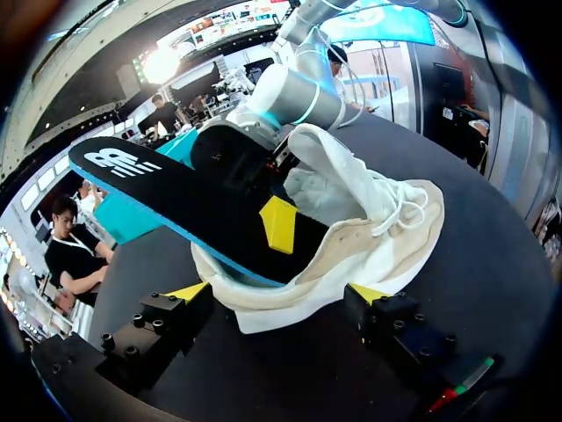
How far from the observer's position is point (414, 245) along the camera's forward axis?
13.4 cm

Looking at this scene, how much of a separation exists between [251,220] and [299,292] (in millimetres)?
64

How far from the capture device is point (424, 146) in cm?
32.7

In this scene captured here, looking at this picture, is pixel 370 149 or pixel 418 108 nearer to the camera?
pixel 370 149

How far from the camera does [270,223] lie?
13.7 cm

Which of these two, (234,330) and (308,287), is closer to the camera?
(308,287)

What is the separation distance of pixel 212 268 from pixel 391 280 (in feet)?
0.513

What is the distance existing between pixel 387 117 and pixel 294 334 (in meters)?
2.062

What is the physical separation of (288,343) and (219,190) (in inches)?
6.28

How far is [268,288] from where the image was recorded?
0.425 ft

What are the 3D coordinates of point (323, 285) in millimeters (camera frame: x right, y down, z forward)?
(33, 52, 128)

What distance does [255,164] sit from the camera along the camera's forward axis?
192mm

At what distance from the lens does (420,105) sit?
1100 mm

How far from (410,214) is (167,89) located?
7023 millimetres

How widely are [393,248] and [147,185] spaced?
0.192 m

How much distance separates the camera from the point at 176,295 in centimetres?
7.5

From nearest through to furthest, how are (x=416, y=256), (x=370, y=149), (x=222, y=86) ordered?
(x=416, y=256), (x=370, y=149), (x=222, y=86)

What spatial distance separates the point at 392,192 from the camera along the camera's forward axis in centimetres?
12.8

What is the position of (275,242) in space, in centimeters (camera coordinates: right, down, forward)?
(-0.3, 1.9, 13.0)

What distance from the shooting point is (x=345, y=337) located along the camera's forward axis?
5.67 inches

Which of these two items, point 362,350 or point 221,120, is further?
point 221,120

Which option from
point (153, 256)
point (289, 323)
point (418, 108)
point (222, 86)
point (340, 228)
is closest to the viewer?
point (340, 228)

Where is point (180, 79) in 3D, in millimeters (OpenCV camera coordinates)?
(-3217, -4412, 4204)
